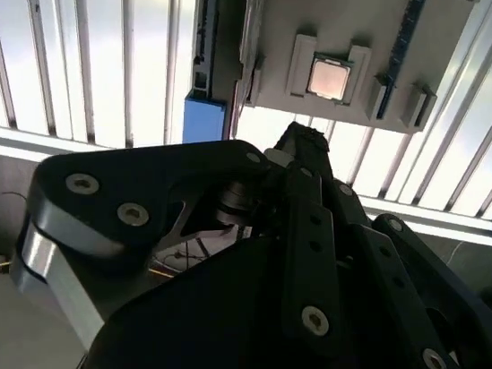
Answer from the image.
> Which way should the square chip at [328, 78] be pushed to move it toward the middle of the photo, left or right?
left
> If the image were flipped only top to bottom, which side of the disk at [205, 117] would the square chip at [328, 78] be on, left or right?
right
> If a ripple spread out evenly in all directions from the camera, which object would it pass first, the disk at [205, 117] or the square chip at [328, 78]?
the disk
